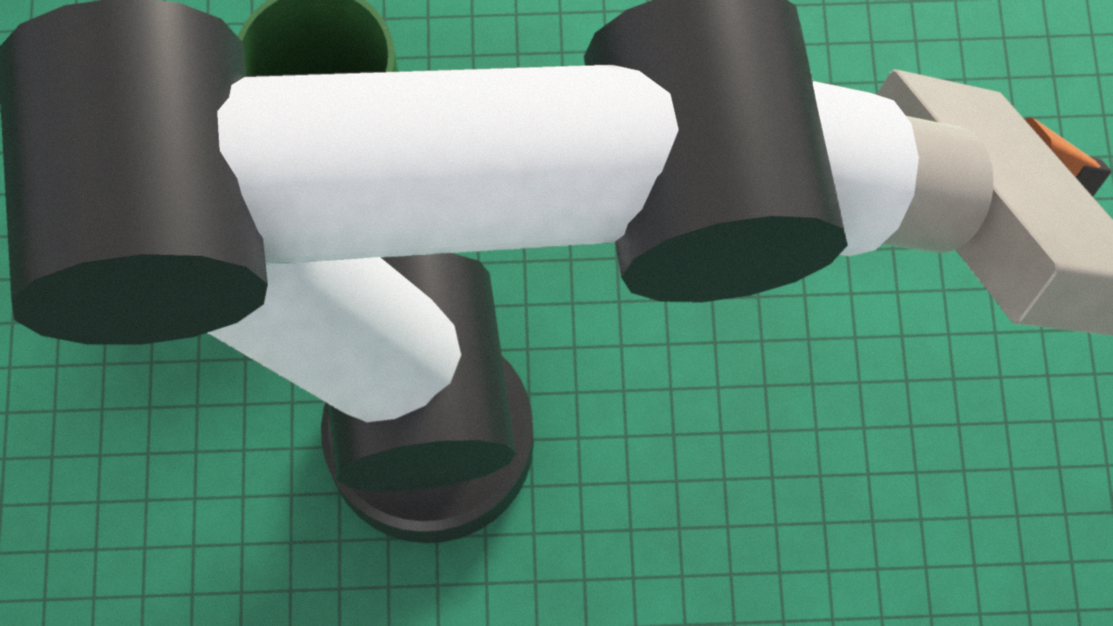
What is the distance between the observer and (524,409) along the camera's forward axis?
91.8cm

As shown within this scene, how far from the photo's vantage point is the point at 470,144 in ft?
1.982

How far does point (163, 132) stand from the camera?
0.568m

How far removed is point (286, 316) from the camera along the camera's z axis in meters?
0.665

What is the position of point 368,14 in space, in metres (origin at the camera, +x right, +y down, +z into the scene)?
(-0.091, -0.145, 0.910)

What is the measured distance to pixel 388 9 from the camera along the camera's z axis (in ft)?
3.375

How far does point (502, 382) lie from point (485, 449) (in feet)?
0.111

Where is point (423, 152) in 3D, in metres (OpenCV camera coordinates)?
(-0.042, -0.051, 0.599)

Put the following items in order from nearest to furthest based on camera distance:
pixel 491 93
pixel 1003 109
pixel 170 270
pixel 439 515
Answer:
1. pixel 170 270
2. pixel 491 93
3. pixel 1003 109
4. pixel 439 515

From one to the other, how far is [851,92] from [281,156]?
0.216 metres

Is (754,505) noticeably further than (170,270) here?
Yes

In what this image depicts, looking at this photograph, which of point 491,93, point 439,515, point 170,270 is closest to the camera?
point 170,270

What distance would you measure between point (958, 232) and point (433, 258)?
0.233 meters

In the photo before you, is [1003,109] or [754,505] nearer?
[1003,109]

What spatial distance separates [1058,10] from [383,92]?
54.5 centimetres

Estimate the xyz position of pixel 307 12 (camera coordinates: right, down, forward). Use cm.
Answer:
(-12.3, -14.8, 92.7)

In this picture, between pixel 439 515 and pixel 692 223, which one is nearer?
pixel 692 223

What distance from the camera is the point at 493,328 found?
834 millimetres

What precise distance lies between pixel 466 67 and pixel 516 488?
24.1 centimetres

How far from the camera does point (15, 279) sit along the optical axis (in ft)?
1.864

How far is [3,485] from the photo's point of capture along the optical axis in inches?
37.02

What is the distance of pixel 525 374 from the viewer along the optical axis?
3.149 ft

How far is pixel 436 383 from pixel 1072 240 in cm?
26.4
